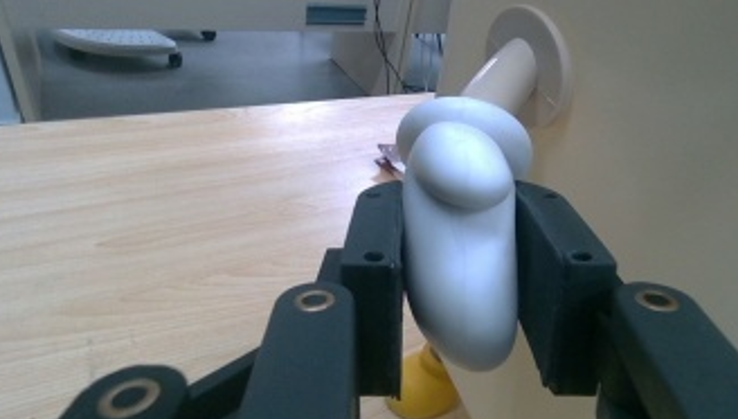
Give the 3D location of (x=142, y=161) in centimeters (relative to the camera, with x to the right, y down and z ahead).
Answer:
(-19.0, -4.1, 42.7)

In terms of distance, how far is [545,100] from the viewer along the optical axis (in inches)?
5.73

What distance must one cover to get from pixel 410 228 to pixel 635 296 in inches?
1.61

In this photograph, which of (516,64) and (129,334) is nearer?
(516,64)

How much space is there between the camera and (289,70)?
2077 millimetres

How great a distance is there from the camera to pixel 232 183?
419mm

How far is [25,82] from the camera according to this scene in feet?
4.446

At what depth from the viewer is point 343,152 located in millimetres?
486

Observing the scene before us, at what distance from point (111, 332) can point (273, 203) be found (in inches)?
6.03

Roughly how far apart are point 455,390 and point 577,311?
212 millimetres

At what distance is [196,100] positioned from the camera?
69.13 inches

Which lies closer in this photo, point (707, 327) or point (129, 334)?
point (707, 327)

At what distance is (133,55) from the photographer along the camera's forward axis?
1807 mm

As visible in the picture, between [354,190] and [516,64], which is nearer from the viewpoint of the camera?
[516,64]

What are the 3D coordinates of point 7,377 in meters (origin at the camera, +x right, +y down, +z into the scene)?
(-0.180, 0.084, 0.262)

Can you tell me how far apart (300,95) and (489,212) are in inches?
74.41

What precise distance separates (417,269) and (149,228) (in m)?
0.317

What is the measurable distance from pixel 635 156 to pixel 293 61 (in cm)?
215.6

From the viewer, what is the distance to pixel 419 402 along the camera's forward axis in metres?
0.267

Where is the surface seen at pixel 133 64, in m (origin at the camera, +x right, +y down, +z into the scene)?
(-0.880, -0.549, 1.893)

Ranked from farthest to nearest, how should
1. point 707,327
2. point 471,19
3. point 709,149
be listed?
point 471,19 → point 709,149 → point 707,327

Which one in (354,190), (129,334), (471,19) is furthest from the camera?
(354,190)

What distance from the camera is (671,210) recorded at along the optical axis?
122 millimetres
